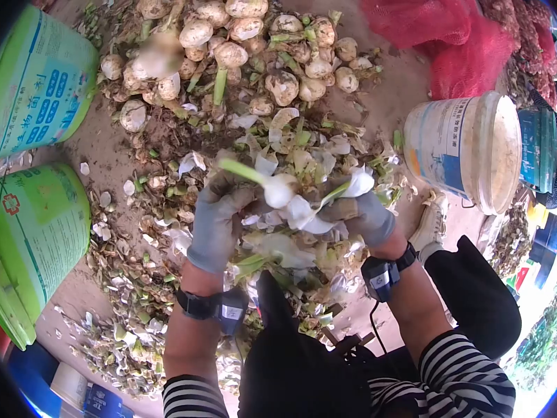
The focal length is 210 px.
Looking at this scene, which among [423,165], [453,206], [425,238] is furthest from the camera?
[453,206]

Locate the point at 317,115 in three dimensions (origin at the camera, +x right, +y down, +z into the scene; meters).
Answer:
(0.078, -0.187, 0.397)

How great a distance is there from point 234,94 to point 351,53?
0.24 metres

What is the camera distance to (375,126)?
0.43 metres

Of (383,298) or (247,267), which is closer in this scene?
(383,298)

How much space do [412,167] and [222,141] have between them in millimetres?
453

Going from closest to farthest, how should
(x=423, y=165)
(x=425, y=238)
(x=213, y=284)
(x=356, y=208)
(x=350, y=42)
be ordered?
1. (x=356, y=208)
2. (x=213, y=284)
3. (x=350, y=42)
4. (x=423, y=165)
5. (x=425, y=238)

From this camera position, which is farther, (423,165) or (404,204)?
(404,204)

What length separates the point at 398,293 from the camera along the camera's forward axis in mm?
271

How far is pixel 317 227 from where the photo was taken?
0.24 m

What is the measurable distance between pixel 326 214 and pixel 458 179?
0.31 meters

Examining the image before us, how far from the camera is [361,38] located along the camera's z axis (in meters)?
0.36

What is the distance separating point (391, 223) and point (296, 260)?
0.16 m

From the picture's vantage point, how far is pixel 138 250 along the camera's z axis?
1.400 feet

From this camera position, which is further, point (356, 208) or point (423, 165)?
point (423, 165)

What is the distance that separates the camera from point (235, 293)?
0.26 meters

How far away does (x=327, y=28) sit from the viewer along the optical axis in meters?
0.24

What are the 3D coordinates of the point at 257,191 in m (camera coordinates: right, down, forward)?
(-0.025, -0.021, 0.256)

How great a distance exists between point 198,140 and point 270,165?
155mm

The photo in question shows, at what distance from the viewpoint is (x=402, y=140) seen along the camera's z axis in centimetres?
43.4

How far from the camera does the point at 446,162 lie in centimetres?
32.4

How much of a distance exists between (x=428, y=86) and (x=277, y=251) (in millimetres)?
592

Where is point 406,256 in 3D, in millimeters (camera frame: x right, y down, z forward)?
(183, 69, 262)
